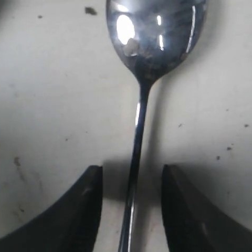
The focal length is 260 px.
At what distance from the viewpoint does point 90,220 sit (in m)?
0.093

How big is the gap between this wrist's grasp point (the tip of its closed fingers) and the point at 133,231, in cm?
2.8

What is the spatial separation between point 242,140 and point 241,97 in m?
0.019

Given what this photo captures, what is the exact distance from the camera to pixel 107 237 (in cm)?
13.6

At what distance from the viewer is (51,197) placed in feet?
0.440

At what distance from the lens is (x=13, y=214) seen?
140 mm

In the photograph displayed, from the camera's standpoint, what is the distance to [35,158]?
129 mm

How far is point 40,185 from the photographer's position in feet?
0.437

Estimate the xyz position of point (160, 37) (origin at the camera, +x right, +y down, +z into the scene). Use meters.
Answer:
(0.013, -0.032, 0.094)

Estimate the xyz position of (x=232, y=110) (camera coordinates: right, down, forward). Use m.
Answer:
(0.046, -0.007, 0.111)

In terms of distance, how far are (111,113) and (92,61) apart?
25mm

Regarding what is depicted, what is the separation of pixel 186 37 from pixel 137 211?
0.084 meters

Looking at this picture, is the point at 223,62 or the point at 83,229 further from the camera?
the point at 223,62

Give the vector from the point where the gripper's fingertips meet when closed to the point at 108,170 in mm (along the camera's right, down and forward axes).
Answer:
(-12, -5, 5)

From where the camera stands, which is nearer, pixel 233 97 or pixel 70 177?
pixel 233 97

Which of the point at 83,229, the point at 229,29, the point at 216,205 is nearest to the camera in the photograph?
the point at 83,229

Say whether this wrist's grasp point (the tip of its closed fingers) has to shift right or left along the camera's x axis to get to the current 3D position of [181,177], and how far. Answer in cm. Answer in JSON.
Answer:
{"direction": "right", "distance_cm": 1.9}

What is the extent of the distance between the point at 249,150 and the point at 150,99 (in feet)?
0.161

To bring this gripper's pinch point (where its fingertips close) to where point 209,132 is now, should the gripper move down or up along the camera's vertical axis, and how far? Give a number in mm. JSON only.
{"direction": "up", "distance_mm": 24}

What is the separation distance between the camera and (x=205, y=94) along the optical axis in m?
0.111

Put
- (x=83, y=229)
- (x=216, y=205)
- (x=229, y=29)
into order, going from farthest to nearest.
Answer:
(x=216, y=205) → (x=229, y=29) → (x=83, y=229)

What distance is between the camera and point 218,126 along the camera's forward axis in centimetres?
11.4

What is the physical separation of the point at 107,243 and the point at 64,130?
63mm

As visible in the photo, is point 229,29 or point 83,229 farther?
point 229,29

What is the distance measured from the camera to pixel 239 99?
0.109 metres

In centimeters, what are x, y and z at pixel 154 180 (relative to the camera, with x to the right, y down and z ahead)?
(1.3, 2.6, 12.5)
